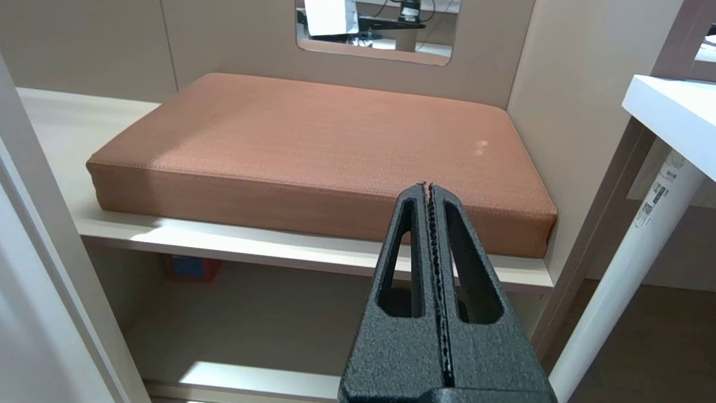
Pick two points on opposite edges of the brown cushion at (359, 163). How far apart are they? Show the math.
Real span ≈ 64.8 cm
Edges: (117, 136), (542, 184)
Apparent span = √((542 - 117)² + (184 - 136)²) = 428 px
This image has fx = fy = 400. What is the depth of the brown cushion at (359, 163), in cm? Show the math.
Distance from the camera = focal length × real span / apparent span = 400 × 64.8 / 428 = 60.6 cm
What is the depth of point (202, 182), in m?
0.551
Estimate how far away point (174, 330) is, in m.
0.818
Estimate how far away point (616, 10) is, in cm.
45.8
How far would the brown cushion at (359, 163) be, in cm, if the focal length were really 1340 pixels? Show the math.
Distance from the camera = focal length × real span / apparent span = 1340 × 64.8 / 428 = 202.9 cm
